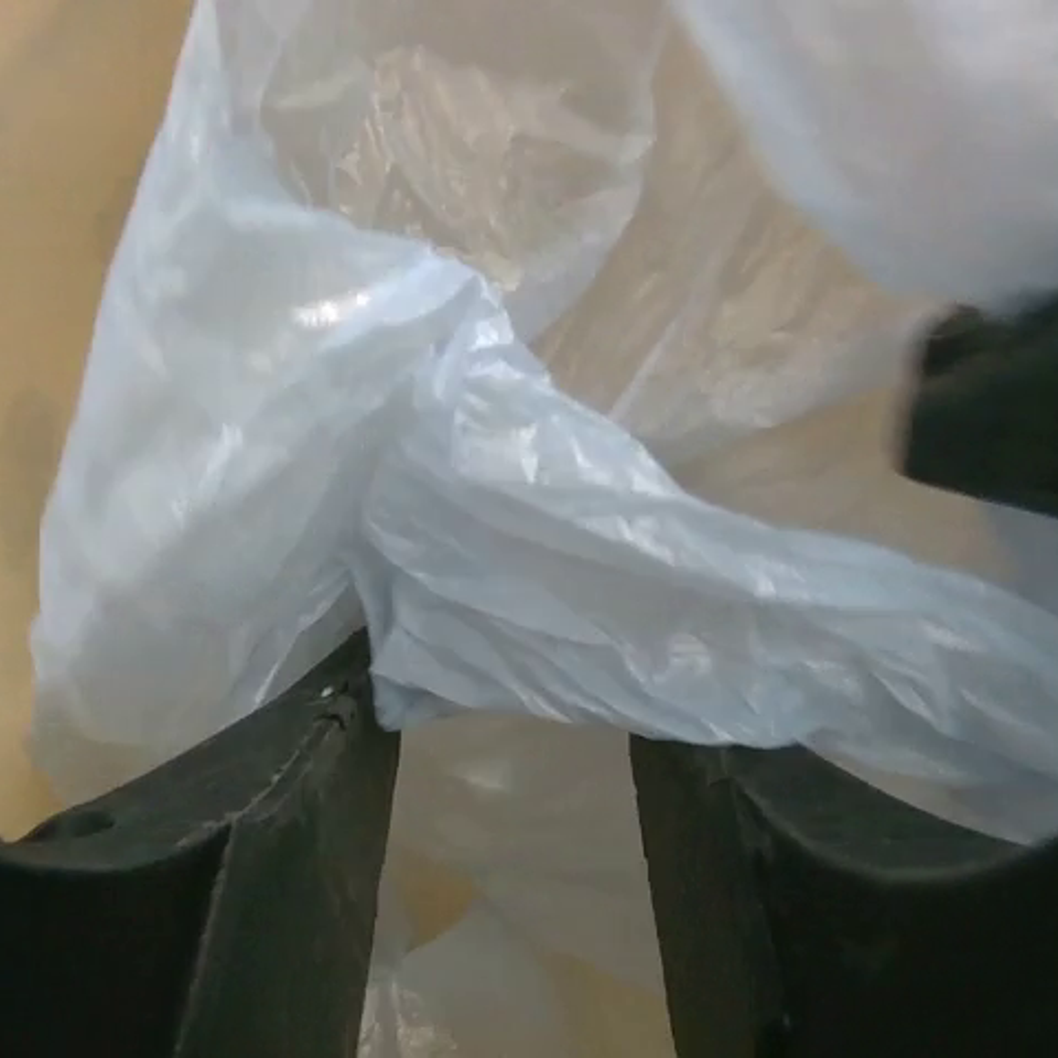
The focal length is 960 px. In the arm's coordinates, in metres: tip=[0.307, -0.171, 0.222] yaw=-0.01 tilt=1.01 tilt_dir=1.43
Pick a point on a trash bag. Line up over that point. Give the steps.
Trash bag: at (486, 505)
Spot straight below the gripper: (509, 651)
Offset right in the image: about -0.011 m
Offset up in the image: about 0.016 m
Image right, in the arm's axes = (cos(yaw), sin(yaw)) = (cos(-0.01), sin(-0.01)) = (1.000, -0.010)
Image up, in the arm's axes = (-sin(yaw), cos(yaw)) = (0.010, 1.000)
Move = offset right * image right + offset up * image up = -0.011 * (1.000, -0.010) + 0.016 * (0.010, 1.000) = (-0.011, 0.016) m
Goal = tip + move = (0.307, -0.171) + (-0.011, 0.016) = (0.296, -0.155) m
Length of the move = sqrt((-0.011)^2 + 0.016^2) = 0.019 m
Lined up before moving (within 0.02 m)? 0.019 < 0.02, so yes
